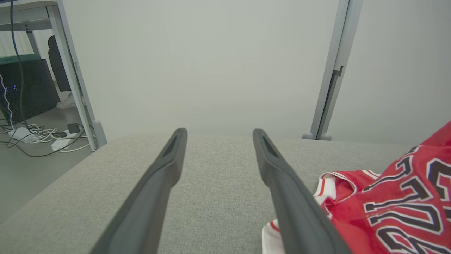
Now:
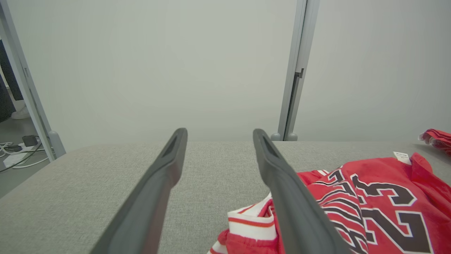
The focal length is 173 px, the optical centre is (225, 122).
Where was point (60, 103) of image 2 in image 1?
[104, 95]
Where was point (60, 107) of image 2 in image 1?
[104, 98]
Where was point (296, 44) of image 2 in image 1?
[336, 41]
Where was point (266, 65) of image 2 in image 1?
[302, 61]
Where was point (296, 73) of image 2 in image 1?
[334, 71]
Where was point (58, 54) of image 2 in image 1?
[105, 50]
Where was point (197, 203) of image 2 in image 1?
[241, 192]
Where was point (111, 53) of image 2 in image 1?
[152, 49]
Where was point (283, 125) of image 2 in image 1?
[317, 124]
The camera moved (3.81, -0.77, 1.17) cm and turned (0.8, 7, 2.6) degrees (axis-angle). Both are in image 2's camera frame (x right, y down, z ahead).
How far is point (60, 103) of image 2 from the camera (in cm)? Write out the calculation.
In image 1: (104, 95)
Lens distortion: too large to triangulate
Depth ~ 66.1 cm
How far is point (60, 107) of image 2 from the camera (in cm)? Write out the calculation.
In image 1: (104, 98)
Lens distortion: too large to triangulate
Depth ~ 66.8 cm
